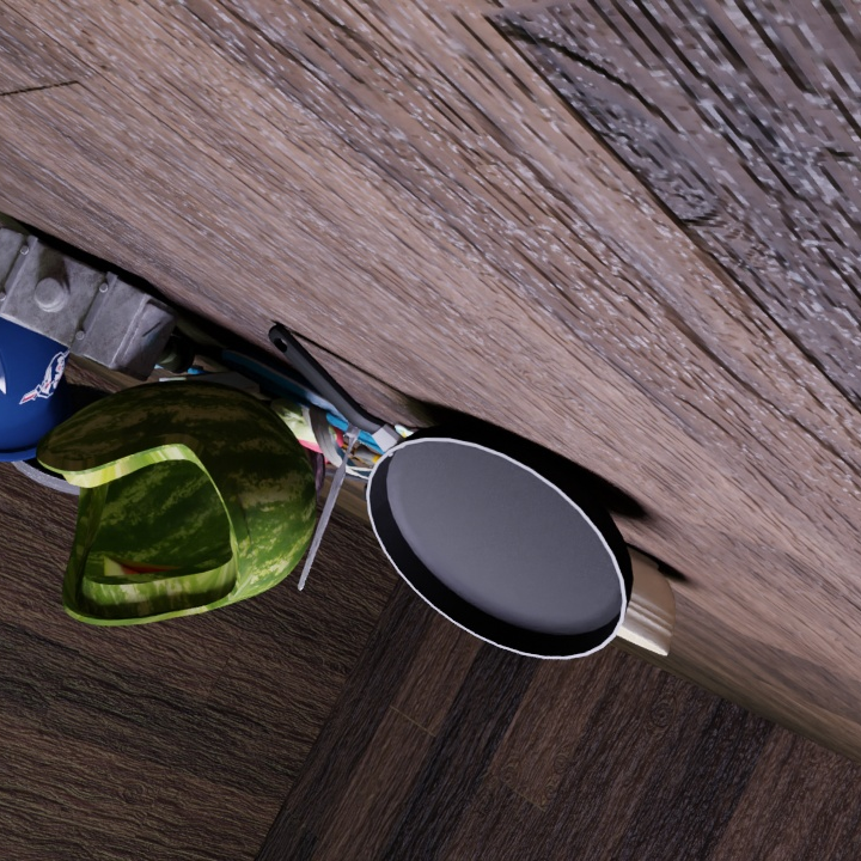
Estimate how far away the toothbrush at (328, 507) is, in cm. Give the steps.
Edge pixels: (311, 407), (300, 590)
Physical span across the view ≈ 17.0 cm
Apparent span = sqrt((311 - 300)^2 + (590 - 407)^2) = 183 px
Focal length ≈ 1100 px
Depth = focal length * physical span / apparent span = 1100 * 17.0 / 183 = 102.2 cm
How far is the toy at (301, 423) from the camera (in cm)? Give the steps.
Edge pixels: (271, 403), (342, 447)
Physical span across the view ≈ 9.2 cm
Apparent span = sqrt((342 - 271)^2 + (447 - 403)^2) = 84 px
Depth = focal length * physical span / apparent span = 1100 * 9.2 / 84 = 120.5 cm
